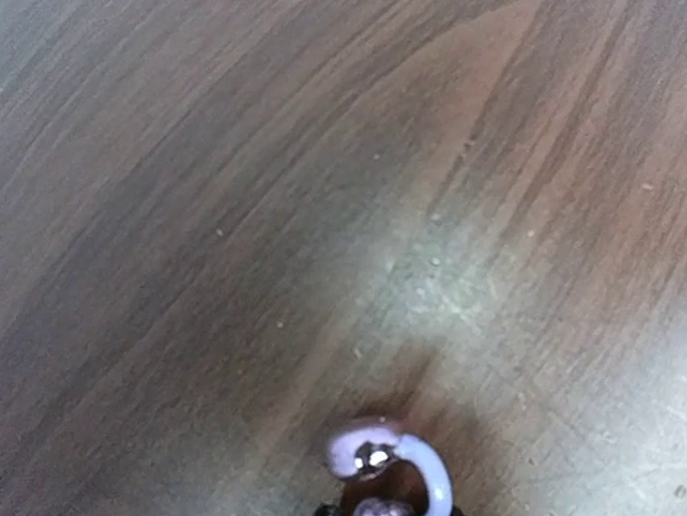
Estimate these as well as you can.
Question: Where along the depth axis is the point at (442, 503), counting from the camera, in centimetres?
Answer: 8.9

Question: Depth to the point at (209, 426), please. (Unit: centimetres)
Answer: 10.7

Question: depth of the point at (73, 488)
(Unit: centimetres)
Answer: 10.8

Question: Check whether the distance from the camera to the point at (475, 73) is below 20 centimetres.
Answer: Yes

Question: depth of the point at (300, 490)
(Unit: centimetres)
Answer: 10.0

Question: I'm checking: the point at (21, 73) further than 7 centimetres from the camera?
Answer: Yes

